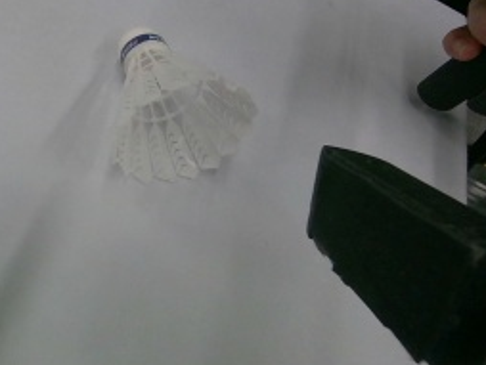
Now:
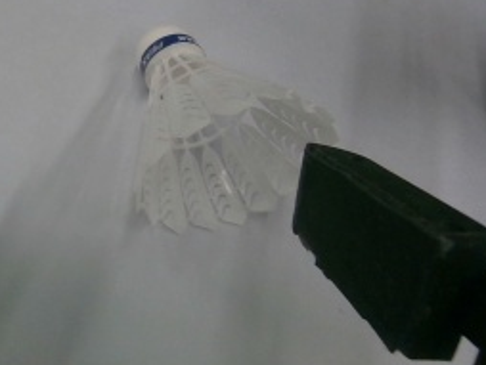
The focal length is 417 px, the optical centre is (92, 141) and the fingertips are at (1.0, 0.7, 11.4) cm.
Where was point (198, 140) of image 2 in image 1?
[163, 115]
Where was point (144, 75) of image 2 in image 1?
[123, 65]
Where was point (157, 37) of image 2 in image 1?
[133, 36]
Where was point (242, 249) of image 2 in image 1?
[193, 195]
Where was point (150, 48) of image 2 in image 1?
[127, 44]
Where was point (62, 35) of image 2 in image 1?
[60, 32]
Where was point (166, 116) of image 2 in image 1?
[133, 94]
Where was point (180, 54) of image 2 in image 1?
[150, 49]
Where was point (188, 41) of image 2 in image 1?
[157, 39]
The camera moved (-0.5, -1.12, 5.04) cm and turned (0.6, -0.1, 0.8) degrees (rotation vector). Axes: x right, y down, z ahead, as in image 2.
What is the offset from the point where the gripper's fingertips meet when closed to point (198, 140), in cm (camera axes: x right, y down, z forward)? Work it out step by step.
In image 1: (163, 115)
Lens distortion: small
Without the rotation = (163, 115) rotated by (-0.6, 0.1, -0.8) degrees = (163, 118)
Disparity in x = 163 - 198 = -35 px
Pixels from centre = 163 - 92 = 71 px
Depth = (focal length * move right - pixels from centre * move ahead) / disparity = (417 * (-0.5) - 71 * 5.04) / (-35) = (-208.5 - 357.84) / (-35) = -566.34 / (-35) = 16.2 cm
Right of the camera = (x - centre x) * depth / focal length = (198 - 92) * 16.2 / 417 = 4.1 cm
Down from the camera = (y - centre y) * depth / focal length = (140 - 141) * 16.2 / 417 = 0.0 cm
Offset = (right, down, depth) - fingertips = (4.1, 0.0, 16.2) - (1.0, 0.7, 11.4) = (3.1, -0.7, 4.8) cm
Between the fingers? no
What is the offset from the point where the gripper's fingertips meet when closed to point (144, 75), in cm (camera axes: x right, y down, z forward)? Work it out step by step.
In image 1: (123, 65)
Lens distortion: small
Without the rotation = (123, 65) rotated by (-0.6, 0.1, -0.8) degrees = (123, 69)
Disparity in x = 123 - 144 = -21 px
Pixels from centre = 123 - 92 = 31 px
Depth = (focal length * move right - pixels from centre * move ahead) / disparity = (417 * (-0.5) - 31 * 5.04) / (-21) = (-208.5 - 156.24) / (-21) = -364.74 / (-21) = 17.4 cm
Right of the camera = (x - centre x) * depth / focal length = (144 - 92) * 17.4 / 417 = 2.2 cm
Down from the camera = (y - centre y) * depth / focal length = (75 - 141) * 17.4 / 417 = -2.8 cm
Offset = (right, down, depth) - fingertips = (2.2, -2.8, 17.4) - (1.0, 0.7, 11.4) = (1.2, -3.5, 6.0) cm
Between the fingers? no
